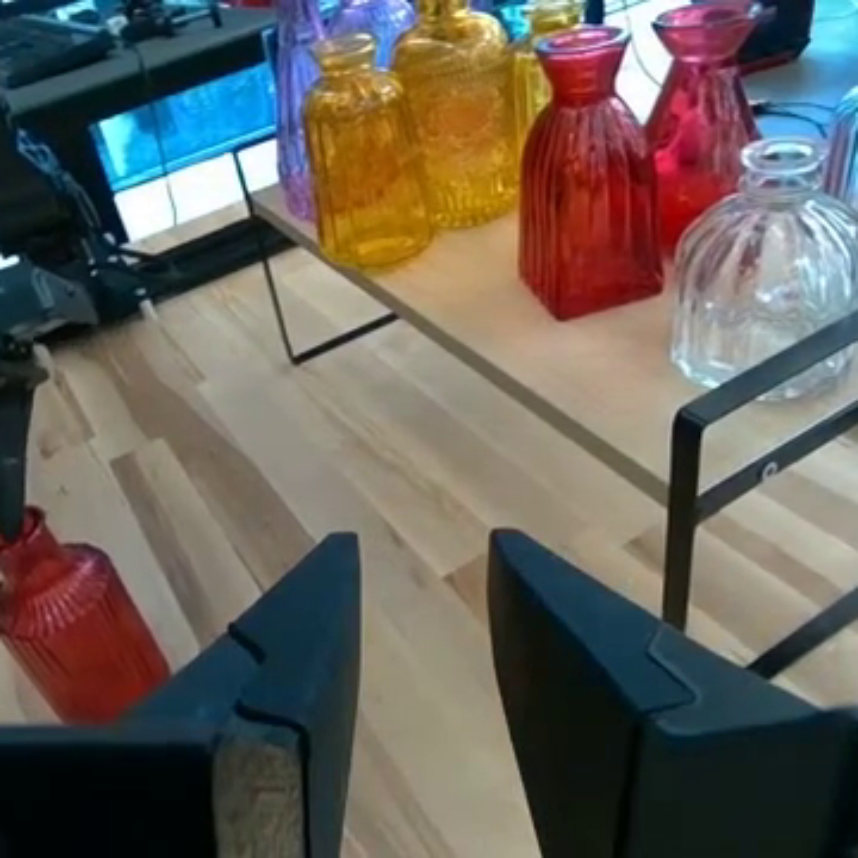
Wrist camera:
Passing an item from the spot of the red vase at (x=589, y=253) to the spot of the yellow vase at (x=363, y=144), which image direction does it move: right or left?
left
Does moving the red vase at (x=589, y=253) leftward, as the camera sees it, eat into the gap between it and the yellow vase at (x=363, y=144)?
yes
